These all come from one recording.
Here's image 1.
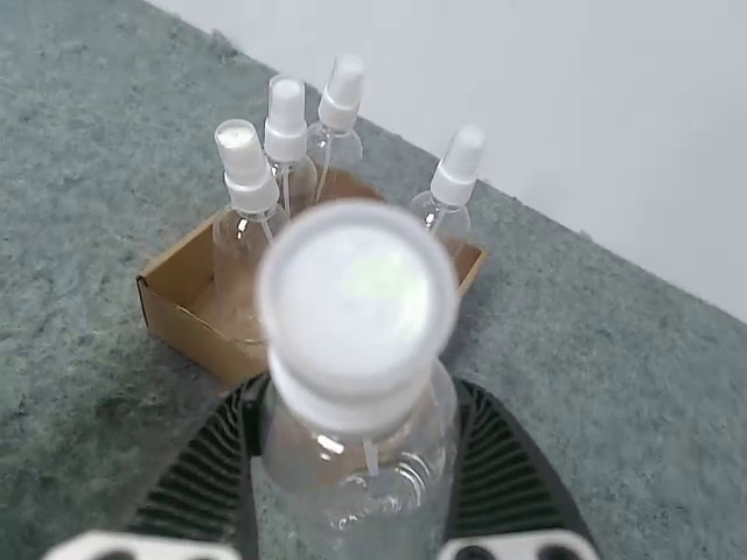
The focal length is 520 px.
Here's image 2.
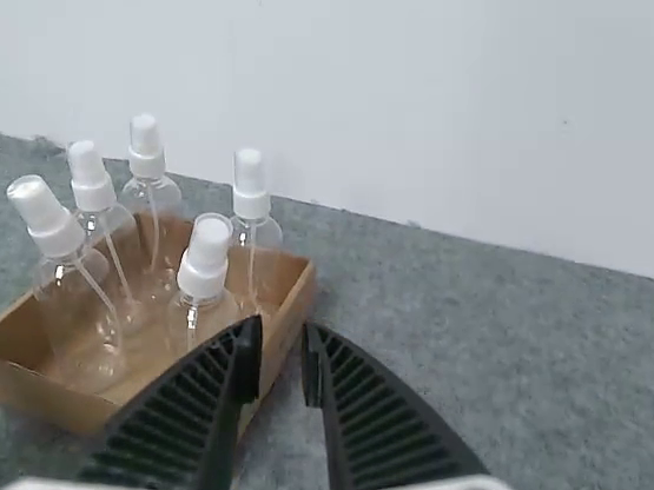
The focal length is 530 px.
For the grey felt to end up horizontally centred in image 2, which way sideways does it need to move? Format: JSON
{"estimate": "left"}
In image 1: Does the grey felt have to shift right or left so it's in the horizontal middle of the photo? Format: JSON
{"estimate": "left"}
